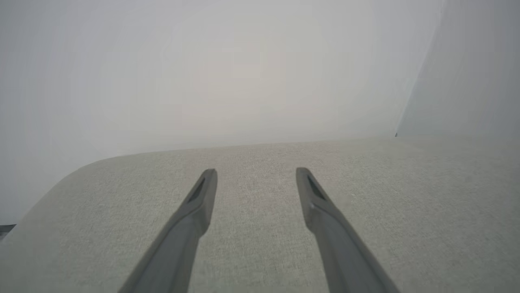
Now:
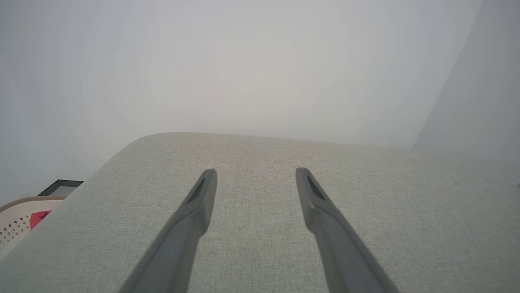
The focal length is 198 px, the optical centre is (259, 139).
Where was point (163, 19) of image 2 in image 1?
[84, 13]
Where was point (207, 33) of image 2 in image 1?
[145, 25]
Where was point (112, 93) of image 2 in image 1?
[39, 115]
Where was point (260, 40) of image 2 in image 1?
[213, 27]
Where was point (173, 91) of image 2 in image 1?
[115, 103]
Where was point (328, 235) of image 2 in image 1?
on the gripper
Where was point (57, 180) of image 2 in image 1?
out of view
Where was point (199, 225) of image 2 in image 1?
on the gripper
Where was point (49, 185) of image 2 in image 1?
out of view
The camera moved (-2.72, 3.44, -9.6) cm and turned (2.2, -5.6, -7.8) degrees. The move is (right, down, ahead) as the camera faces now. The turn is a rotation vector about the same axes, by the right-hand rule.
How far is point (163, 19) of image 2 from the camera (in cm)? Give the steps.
Same point in image 1: (84, 13)
Lens distortion: too large to triangulate
Depth ≈ 54.0 cm
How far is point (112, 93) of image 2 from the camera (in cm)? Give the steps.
Same point in image 1: (39, 115)
Lens distortion: too large to triangulate
Depth ≈ 63.5 cm
